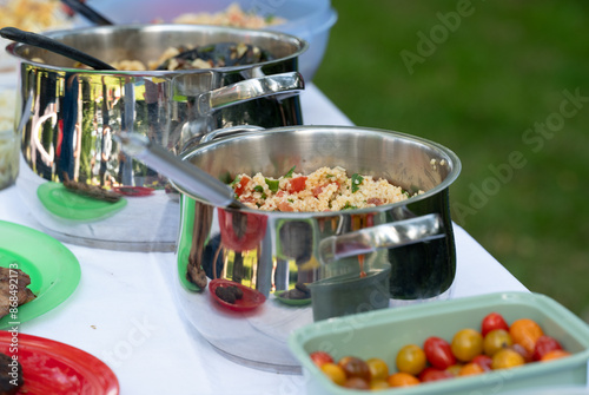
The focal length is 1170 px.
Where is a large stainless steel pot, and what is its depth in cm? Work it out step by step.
Position in the image: (138, 107)
Endpoints: (18, 180), (305, 44)
Size in pixels = sqrt((305 - 18)^2 + (180 - 44)^2) = 318 px
Real size: about 29.7 cm
Distance = focal length * real size / size in pixels = 1170 * 29.7 / 318 = 109.3 cm
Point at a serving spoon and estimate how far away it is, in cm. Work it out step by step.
Position in the image: (178, 170)
Endpoints: (114, 135), (243, 208)
Size in pixels = sqrt((243 - 114)^2 + (208 - 135)^2) = 148 px
Real size: about 10.2 cm
Distance = focal length * real size / size in pixels = 1170 * 10.2 / 148 = 80.6 cm
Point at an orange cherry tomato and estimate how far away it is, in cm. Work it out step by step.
Position in the image: (525, 333)
Endpoints: (514, 321), (535, 344)
Size in pixels = sqrt((535 - 514)^2 + (344 - 321)^2) = 31 px
Real size: about 2.2 cm
Distance = focal length * real size / size in pixels = 1170 * 2.2 / 31 = 83.0 cm
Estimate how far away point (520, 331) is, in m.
0.801
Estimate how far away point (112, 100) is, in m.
1.073
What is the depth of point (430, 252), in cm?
88.4
